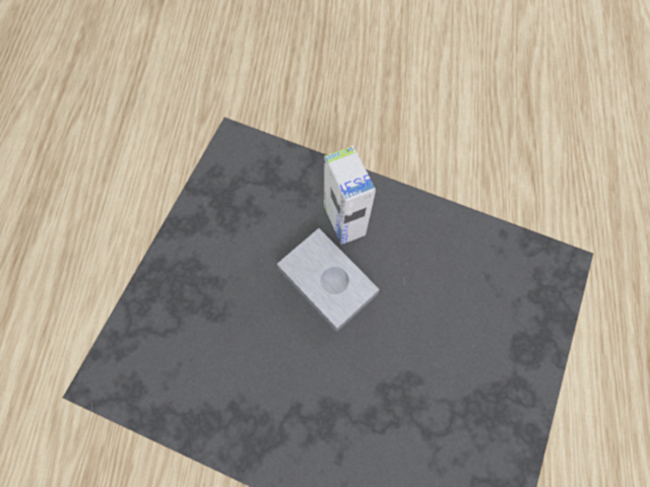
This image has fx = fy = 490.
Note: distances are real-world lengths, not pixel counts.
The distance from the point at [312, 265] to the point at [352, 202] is 80 millimeters.
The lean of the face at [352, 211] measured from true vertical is 0°.
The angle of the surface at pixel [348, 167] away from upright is 90°.
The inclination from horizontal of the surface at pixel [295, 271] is 1°.
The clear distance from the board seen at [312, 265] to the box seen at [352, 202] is 9 millimeters.
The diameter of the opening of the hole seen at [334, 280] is 24 millimeters.
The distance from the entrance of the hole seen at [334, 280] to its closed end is 13 millimeters.
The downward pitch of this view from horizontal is 70°.
